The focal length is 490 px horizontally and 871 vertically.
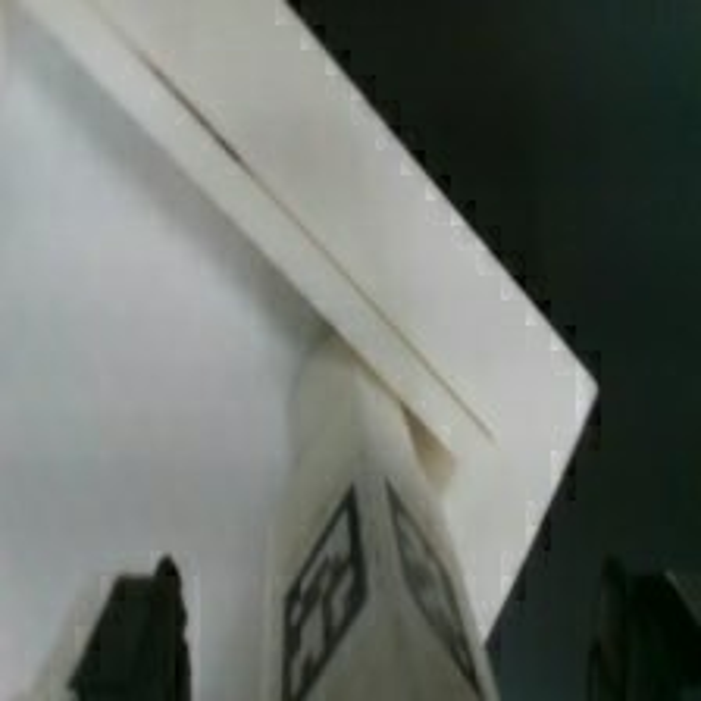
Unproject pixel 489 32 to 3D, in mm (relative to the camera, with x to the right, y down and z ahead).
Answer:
(37, -48, 136)

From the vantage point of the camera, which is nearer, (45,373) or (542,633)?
(45,373)

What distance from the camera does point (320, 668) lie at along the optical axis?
8.1 centimetres

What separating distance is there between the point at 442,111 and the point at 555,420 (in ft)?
0.184

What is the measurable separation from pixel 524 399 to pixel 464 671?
58mm

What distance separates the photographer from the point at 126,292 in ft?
0.439

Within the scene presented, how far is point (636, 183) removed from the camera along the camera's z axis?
5.93 inches

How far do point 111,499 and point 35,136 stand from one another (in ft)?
0.194

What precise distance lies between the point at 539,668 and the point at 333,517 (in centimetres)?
12.1

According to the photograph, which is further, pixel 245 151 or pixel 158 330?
pixel 158 330

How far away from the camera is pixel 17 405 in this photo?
13.6 centimetres

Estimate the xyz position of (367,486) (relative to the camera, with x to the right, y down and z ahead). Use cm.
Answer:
(0.2, 1.5, 9.4)

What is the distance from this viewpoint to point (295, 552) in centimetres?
10.4

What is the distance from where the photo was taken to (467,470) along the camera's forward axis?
12.9 cm

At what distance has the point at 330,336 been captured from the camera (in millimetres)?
142

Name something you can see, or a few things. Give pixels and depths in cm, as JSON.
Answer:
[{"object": "leg", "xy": [383, 564], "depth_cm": 8.0}]

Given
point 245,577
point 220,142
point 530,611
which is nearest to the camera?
point 220,142

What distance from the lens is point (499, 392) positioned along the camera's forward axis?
126 millimetres
